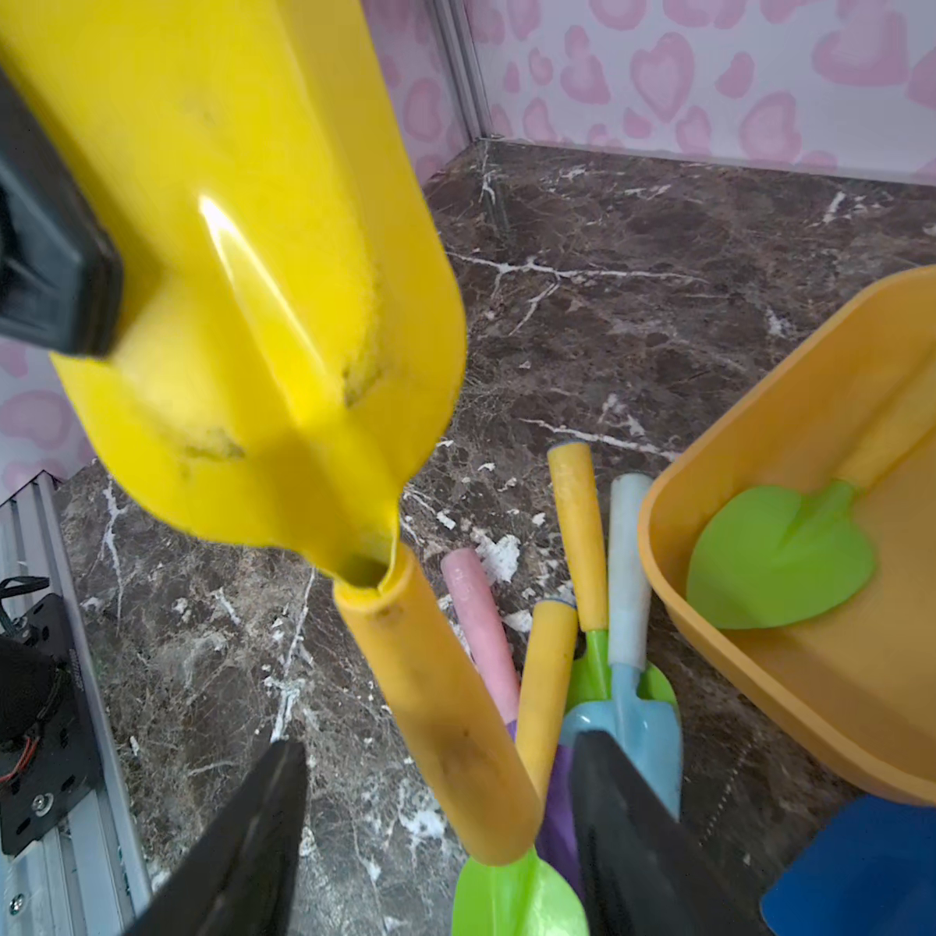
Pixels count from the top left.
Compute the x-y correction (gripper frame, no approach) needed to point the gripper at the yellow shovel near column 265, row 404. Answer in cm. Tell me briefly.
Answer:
It's 2.5 centimeters left and 6.1 centimeters up.
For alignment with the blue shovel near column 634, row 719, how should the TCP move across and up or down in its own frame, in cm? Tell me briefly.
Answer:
Move the gripper 9.6 centimeters right and 12.1 centimeters down.
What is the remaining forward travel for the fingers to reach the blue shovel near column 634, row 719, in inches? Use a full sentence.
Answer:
In the pointing direction, the distance still to close between the jaws and the blue shovel near column 634, row 719 is 4.3 inches.
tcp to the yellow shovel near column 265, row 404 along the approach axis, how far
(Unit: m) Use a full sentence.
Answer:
Depth-wise, along the approach, the yellow shovel near column 265, row 404 lies in front of the fingers by 0.011 meters.
